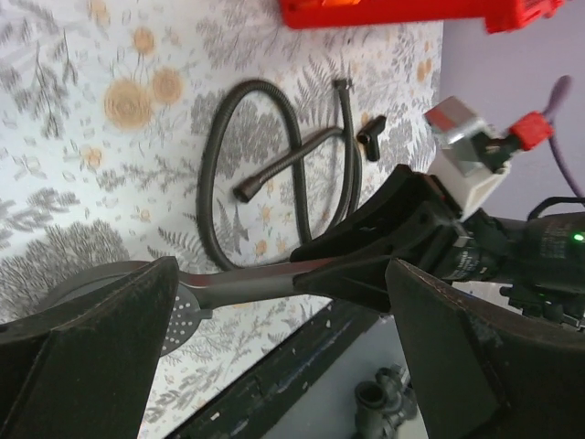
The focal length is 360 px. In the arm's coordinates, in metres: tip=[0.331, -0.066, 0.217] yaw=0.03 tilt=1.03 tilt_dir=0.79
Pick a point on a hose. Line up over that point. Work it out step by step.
Hose: at (247, 189)
Spot straight below the gripper: (79, 204)
Error right in the picture ≈ 0.161 m
Error up in the picture ≈ -0.005 m, ignoring height (the point only appears above the landing spot because of the viewpoint)
Picture right, in the arm's axes = (cos(yaw), sin(yaw)) = (cos(0.03), sin(0.03)) = (1.000, 0.030)
Picture up, in the arm's axes = (-sin(yaw), cos(yaw)) = (-0.030, 1.000)
Move = error right × picture right + error up × picture up = 0.161 × (1.000, 0.030) + (-0.005) × (-0.030, 1.000) = (0.161, 0.000) m
Goal = tip + move = (0.331, -0.066) + (0.161, 0.000) = (0.492, -0.066) m
Length of the move = √(0.161² + 0.000²) = 0.161 m
Lined up to begin with (within 0.02 m)? 0.161 ≥ 0.02, so no
